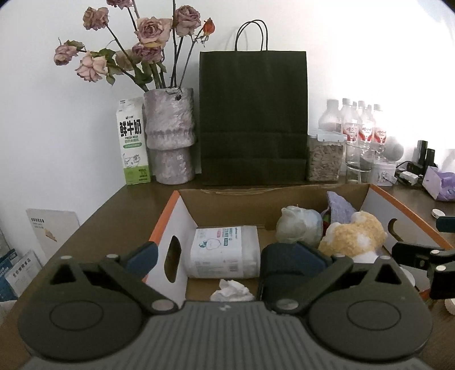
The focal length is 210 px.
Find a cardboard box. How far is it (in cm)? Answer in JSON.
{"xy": [163, 219], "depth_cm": 23.3}
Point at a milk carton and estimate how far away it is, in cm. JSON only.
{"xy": [132, 143], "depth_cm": 51.2}
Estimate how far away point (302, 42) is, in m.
0.47
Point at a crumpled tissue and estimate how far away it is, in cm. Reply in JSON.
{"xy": [232, 290], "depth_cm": 19.0}
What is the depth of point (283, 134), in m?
0.47
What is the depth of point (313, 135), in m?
0.47
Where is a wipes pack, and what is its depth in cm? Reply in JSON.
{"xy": [225, 251], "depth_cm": 22.1}
